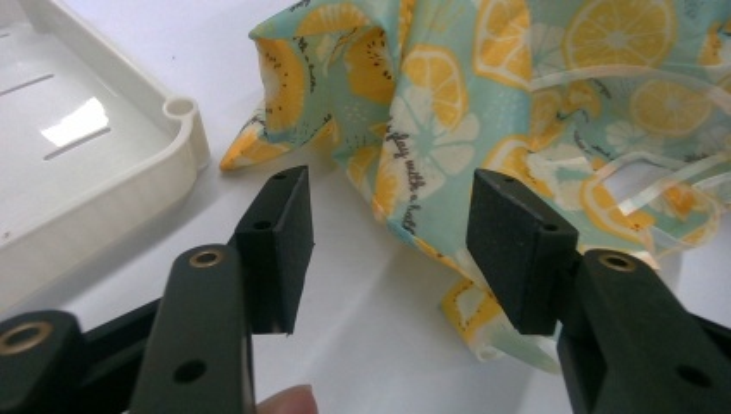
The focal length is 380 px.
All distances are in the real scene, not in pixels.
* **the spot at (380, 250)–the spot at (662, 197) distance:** 0.181 meters.
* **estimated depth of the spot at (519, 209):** 0.084 meters.
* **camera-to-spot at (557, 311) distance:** 0.079 meters.
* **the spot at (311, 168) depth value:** 0.225 meters.
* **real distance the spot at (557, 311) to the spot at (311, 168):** 0.170 meters.
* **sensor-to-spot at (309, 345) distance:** 0.166 meters.
